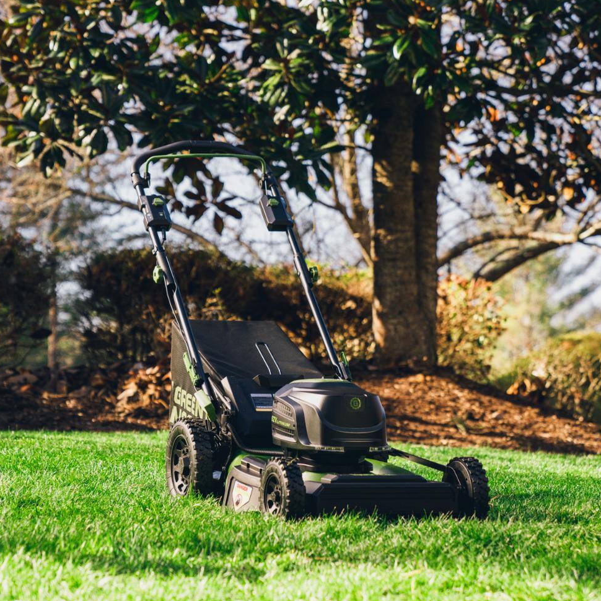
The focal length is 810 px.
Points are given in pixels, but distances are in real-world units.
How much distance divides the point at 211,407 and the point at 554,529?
1836 mm

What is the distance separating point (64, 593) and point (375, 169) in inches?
306

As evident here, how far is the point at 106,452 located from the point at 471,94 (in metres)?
4.80

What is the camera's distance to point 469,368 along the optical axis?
1175cm

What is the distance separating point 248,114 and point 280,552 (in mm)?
6059

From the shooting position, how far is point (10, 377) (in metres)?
9.72

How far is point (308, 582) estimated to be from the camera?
282 cm

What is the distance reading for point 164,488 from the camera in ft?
15.3

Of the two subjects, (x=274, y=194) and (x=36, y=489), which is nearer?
(x=36, y=489)

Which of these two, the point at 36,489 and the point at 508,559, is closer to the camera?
the point at 508,559

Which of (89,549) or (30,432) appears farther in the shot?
(30,432)

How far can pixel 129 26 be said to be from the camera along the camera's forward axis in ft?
27.0

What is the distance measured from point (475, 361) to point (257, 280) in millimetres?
3451

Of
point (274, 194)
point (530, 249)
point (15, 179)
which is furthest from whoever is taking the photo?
point (15, 179)

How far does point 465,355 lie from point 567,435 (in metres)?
3.08

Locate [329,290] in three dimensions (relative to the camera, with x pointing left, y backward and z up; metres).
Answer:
(-0.39, -11.00, 0.14)

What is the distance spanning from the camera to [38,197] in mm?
16026

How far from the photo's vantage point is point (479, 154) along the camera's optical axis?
33.8 ft

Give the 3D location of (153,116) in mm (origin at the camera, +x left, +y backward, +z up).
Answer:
(1446, -7993, 1820)

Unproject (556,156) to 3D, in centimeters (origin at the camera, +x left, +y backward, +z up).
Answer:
(-309, -978, 174)

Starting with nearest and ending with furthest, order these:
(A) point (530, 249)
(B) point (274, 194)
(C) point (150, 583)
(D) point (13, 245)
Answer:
(C) point (150, 583) < (B) point (274, 194) < (D) point (13, 245) < (A) point (530, 249)

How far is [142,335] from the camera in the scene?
10494 mm

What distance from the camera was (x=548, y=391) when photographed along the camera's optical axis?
1120 centimetres
